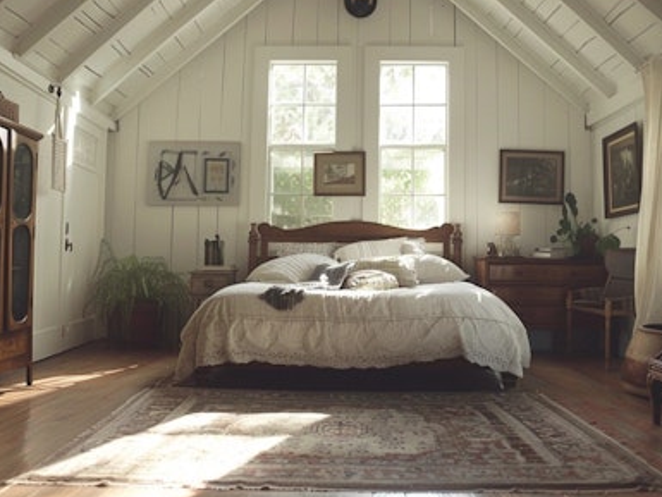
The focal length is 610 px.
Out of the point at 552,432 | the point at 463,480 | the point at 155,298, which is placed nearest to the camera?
the point at 463,480

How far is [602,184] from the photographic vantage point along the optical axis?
18.6 feet

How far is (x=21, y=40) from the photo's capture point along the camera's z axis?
14.1ft

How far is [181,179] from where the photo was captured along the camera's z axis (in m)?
6.01

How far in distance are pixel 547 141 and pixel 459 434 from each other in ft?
13.3

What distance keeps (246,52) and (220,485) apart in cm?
488

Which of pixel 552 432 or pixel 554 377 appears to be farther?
pixel 554 377

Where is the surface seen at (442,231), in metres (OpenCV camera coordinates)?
(1.07, -0.16, 5.82)

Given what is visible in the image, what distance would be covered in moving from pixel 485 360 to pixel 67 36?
3853mm

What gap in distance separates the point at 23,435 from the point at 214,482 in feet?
3.63

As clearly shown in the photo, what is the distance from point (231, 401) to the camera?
341cm

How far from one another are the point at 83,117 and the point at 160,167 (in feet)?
2.92

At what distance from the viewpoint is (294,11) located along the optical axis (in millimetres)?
6094

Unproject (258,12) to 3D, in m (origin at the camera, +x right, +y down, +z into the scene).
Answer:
(-0.72, -2.36, 6.11)

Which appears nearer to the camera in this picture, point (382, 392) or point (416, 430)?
point (416, 430)

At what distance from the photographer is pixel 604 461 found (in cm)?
235

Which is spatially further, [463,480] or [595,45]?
[595,45]

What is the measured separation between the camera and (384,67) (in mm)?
6087

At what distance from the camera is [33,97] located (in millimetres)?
4648

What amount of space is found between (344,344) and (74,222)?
2961 mm

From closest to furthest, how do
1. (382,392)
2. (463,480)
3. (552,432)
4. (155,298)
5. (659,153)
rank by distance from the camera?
(463,480)
(552,432)
(382,392)
(659,153)
(155,298)

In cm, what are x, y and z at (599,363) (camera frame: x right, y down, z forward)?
(214, 92, 486)

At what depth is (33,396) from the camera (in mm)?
3524
